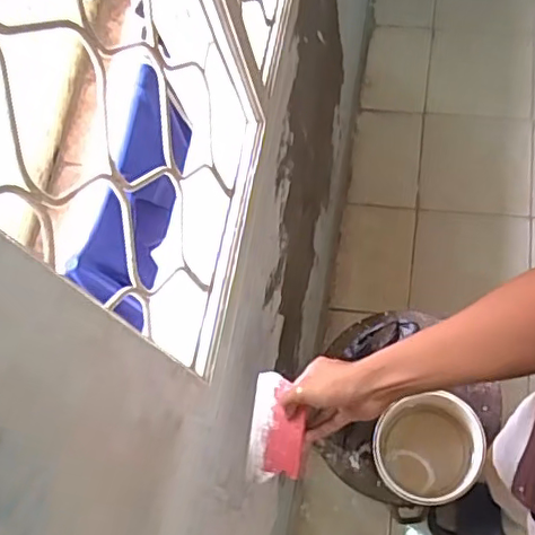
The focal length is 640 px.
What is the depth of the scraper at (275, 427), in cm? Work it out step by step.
Edges: (277, 372), (264, 482)
Physical size ~ 12.7 cm
Size in the image = sqrt((277 - 264)**2 + (482 - 372)**2) = 111 px
Distance from the camera = focal length * physical size / size in the image = 640 * 12.7 / 111 = 73.2 cm
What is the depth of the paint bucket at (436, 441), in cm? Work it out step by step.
Edges: (429, 392), (429, 506)
Physical size ~ 17.3 cm
Size in the image = 506 - 392 = 114 px
Distance from the camera = focal length * physical size / size in the image = 640 * 17.3 / 114 = 97.1 cm
